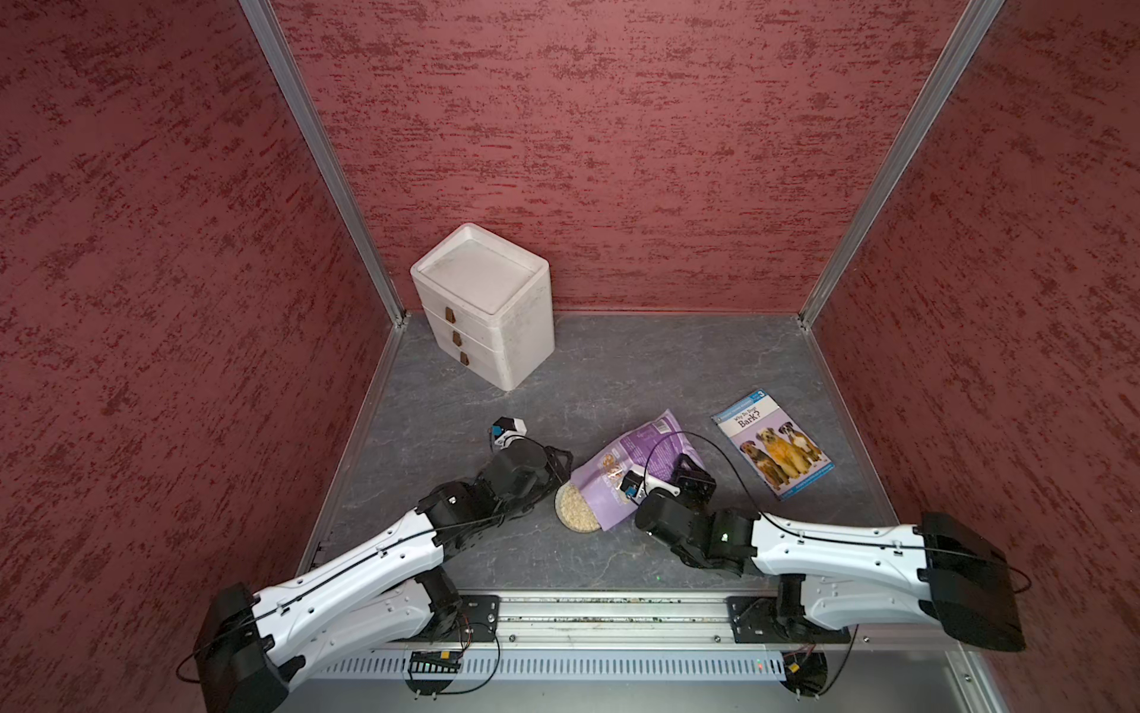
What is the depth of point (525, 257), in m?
0.967
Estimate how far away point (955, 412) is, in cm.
77.9
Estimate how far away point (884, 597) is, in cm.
53.0
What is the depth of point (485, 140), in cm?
88.3
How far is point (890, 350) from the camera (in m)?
0.945
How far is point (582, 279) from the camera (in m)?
1.173
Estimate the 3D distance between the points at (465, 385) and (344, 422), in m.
0.289
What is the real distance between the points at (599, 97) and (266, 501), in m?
0.955
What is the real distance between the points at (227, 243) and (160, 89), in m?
0.205
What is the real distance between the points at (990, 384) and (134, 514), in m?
1.258
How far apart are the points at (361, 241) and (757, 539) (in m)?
1.045
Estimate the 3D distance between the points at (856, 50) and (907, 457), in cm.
79.3
